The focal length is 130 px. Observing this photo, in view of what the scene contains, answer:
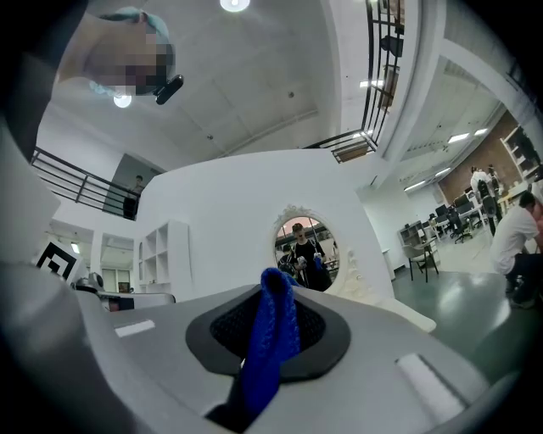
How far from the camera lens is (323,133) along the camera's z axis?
4.237 meters

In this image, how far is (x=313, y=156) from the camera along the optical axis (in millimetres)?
1047

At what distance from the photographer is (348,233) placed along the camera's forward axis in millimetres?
782

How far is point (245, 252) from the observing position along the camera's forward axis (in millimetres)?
1008

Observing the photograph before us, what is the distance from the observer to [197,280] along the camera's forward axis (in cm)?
112.6

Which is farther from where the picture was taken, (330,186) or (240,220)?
(240,220)

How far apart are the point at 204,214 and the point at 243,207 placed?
0.527 metres

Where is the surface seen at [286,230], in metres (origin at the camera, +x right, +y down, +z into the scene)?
(0.122, 0.085, 0.982)

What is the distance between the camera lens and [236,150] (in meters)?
4.759

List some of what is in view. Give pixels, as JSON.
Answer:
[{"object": "blue cloth", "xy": [270, 339]}, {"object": "oval vanity mirror", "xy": [305, 252]}]

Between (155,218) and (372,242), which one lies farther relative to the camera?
(155,218)

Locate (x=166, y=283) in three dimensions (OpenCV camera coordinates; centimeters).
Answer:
(-104.2, 63.9, 100.2)

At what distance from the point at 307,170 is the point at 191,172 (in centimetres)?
167.2

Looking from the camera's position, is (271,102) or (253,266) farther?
(271,102)

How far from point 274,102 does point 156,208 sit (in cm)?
453.5

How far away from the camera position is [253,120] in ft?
12.635

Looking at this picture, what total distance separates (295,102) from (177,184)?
4.495 meters

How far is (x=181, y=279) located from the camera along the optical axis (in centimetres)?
106.4
